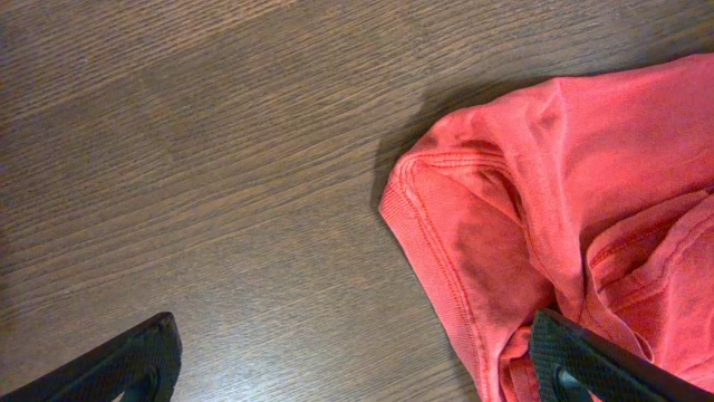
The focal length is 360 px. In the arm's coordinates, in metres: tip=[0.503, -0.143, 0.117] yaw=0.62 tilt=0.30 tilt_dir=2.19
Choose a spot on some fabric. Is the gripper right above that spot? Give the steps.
Fabric: at (547, 208)
Going straight down, the gripper lands at: (356, 226)
Error right in the image ≈ 0.101 m
Error up in the image ≈ 0.015 m
Image right, in the arm's axes = (cos(yaw), sin(yaw)) = (cos(0.62), sin(0.62)) = (0.814, 0.581)
Image up, in the arm's axes = (-sin(yaw), cos(yaw)) = (-0.581, 0.814)
Move = error right × image right + error up × image up = 0.101 × (0.814, 0.581) + 0.015 × (-0.581, 0.814) = (0.073, 0.071) m
Target = tip + move = (0.503, -0.143) + (0.073, 0.071) = (0.576, -0.072) m
Distance to move = √(0.073² + 0.071²) = 0.102 m
Lined up (within 0.02 m)? 0.102 ≥ 0.02, so no
